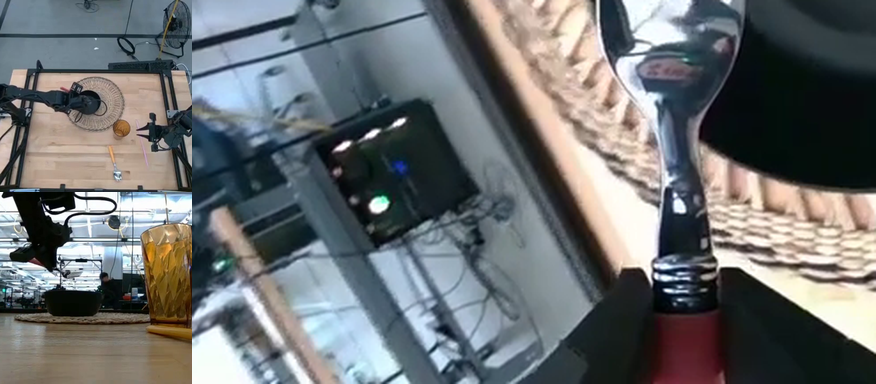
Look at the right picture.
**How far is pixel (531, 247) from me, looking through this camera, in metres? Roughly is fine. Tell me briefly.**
Its depth is about 2.2 meters.

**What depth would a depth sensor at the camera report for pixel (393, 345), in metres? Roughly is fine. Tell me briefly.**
The camera is 2.4 meters from pixel (393, 345).

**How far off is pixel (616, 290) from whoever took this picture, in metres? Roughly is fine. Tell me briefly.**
0.1 meters, roughly.

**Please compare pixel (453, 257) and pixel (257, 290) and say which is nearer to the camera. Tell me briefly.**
Pixel (257, 290) is closer.

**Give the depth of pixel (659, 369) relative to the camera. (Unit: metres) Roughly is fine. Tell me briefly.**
Looks like 0.1 meters.

